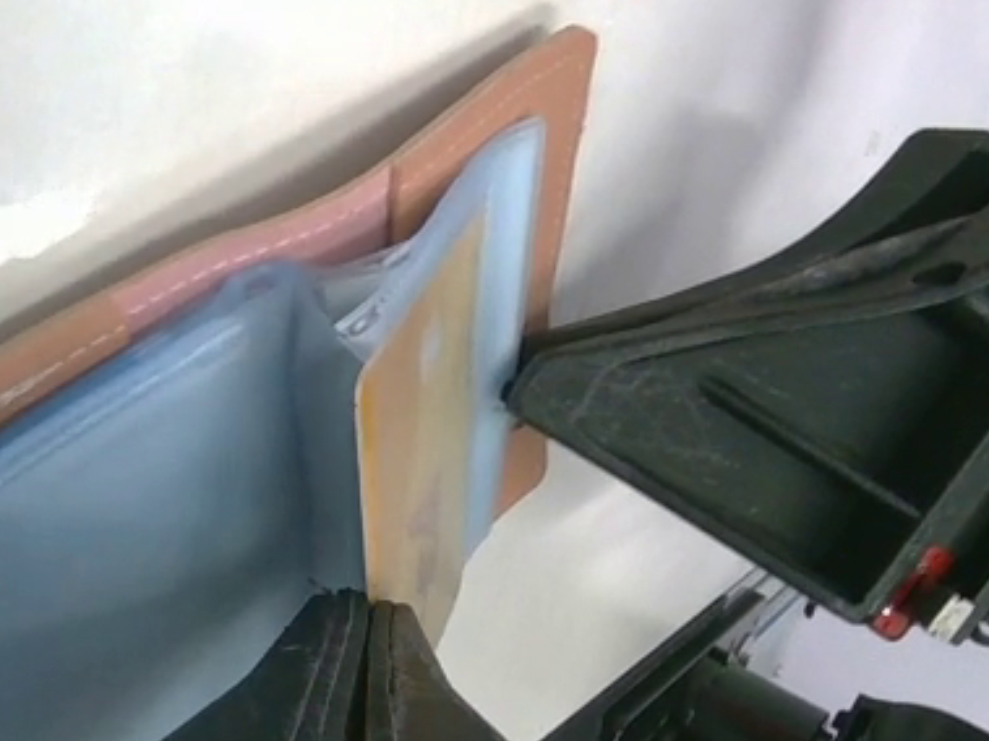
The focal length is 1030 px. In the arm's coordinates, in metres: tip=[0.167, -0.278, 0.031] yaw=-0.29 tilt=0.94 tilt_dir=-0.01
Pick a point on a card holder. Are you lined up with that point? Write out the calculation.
Card holder: at (32, 614)
Going straight down, the gripper lands at: (311, 579)
Offset right in the picture: about -0.042 m
Offset up in the picture: about 0.023 m, ignoring height (the point only appears below the landing spot because of the viewpoint)
Picture right, in the arm's axes = (cos(yaw), sin(yaw)) = (cos(-0.29), sin(-0.29)) = (0.958, -0.286)
Picture up, in the arm's axes = (-sin(yaw), cos(yaw)) = (0.286, 0.958)
Move = offset right * picture right + offset up * picture up = -0.042 * (0.958, -0.286) + 0.023 * (0.286, 0.958) = (-0.034, 0.034) m
Target = tip + move = (0.167, -0.278) + (-0.034, 0.034) = (0.133, -0.244) m
Length of the move = sqrt((-0.034)^2 + 0.034^2) = 0.048 m
Lined up (within 0.02 m)? 0.048 >= 0.02, so no
